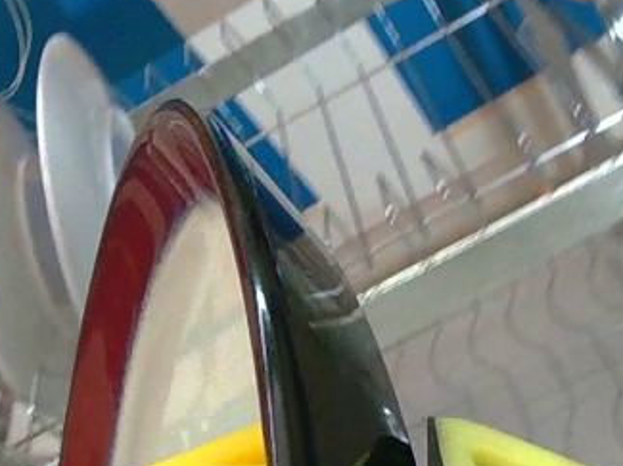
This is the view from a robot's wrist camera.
Is the point at (213, 357) in excess of 70 mm from the lens?
(A) No
(B) Yes

(B) Yes

Which of the point at (234, 319) and the point at (403, 369) is at the greater distance from the camera?
(A) the point at (234, 319)
(B) the point at (403, 369)

(B) the point at (403, 369)

How much more depth does the point at (4, 223) have than the point at (142, 219)?
(A) 99 mm
(B) 174 mm
(C) 305 mm

(B) 174 mm

checking depth order, the point at (79, 390) or the point at (206, 334) nearer the camera?
(A) the point at (206, 334)
(B) the point at (79, 390)

(A) the point at (206, 334)

